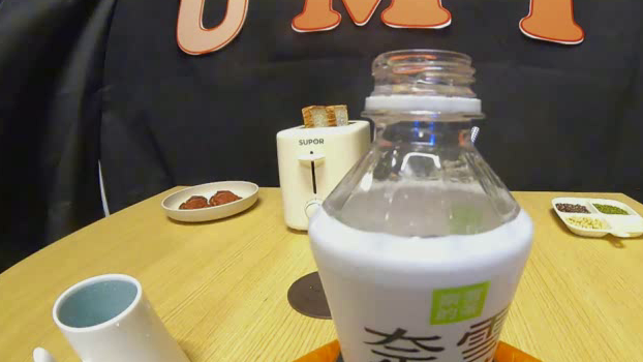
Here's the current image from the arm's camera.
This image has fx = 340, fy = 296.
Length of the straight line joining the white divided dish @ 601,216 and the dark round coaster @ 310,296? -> 43.4 centimeters.
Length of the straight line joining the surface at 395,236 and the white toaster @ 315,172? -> 38.9 centimeters.
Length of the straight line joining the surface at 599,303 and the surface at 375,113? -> 30.3 centimeters.
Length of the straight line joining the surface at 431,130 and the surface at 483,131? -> 61.8 centimeters.
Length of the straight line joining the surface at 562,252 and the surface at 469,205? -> 35.2 centimeters.
